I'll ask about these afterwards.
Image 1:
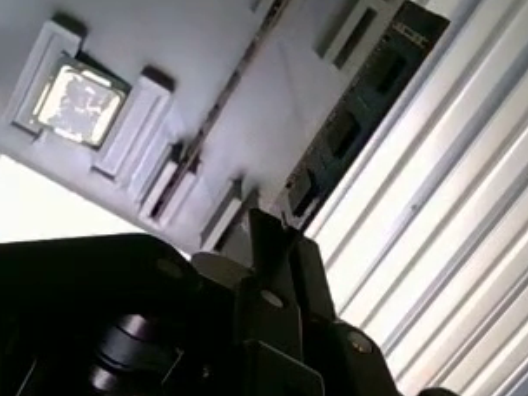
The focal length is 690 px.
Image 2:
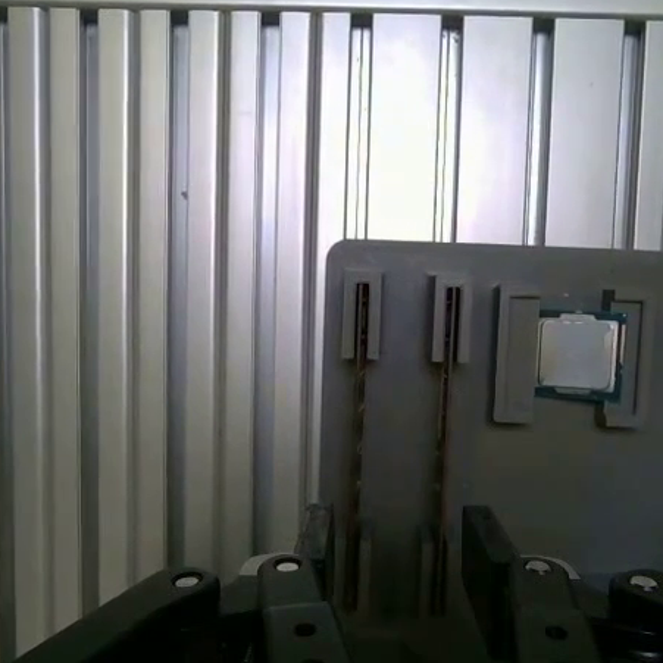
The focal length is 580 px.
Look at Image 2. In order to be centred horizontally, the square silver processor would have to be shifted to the left.
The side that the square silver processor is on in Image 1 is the left.
